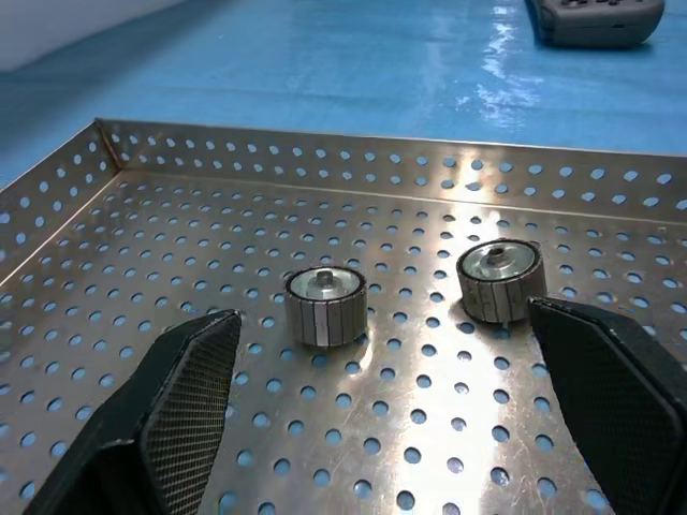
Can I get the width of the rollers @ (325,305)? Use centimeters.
About 4 cm across.
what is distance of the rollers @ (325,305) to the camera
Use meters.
Roughly 0.20 m from the viewpoint.
